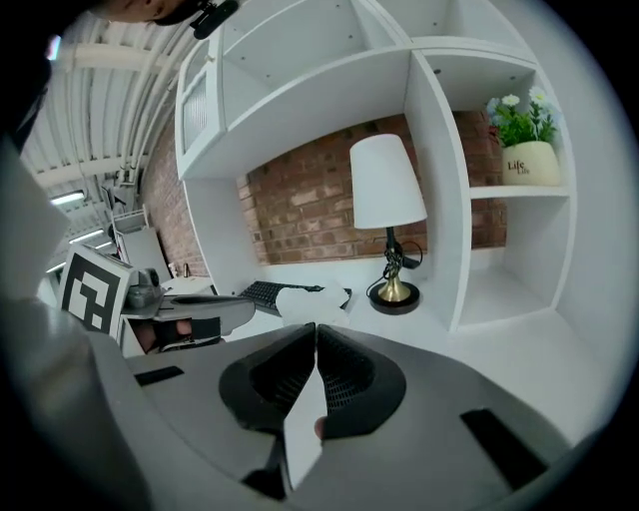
Estimate the real-world distance between the spot at pixel [454, 248] and the spot at pixel [386, 325]. Answer in cm. Number only.
20.3
What's farther from the viewpoint: the spot at pixel [360, 242] or the spot at pixel [394, 259]?
spot at pixel [360, 242]
Need depth of the spot at pixel [438, 322] from the camera. Answer in cm. Number only.
24.5
whats closer to the camera the spot at pixel [323, 254] or the spot at pixel [248, 157]
spot at pixel [248, 157]
As seen in the photo, which lies farther from the camera: the spot at pixel [386, 325] or the spot at pixel [454, 248]?
spot at pixel [386, 325]
I'd like to know the distance between the spot at pixel [360, 242] and the spot at pixel [323, 254]. Answer in cm. Number only.
16.1
How far from the spot at pixel [394, 259] is the spot at pixel [248, 157]? Answer in cm. Number only.
54.5
